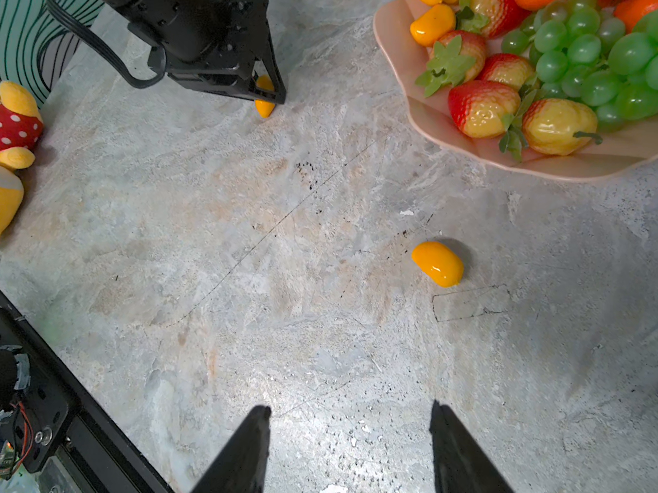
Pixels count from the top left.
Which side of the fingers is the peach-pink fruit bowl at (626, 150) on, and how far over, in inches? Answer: right: 6.6in
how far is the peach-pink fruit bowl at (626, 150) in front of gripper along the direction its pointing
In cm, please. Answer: ~13.6cm
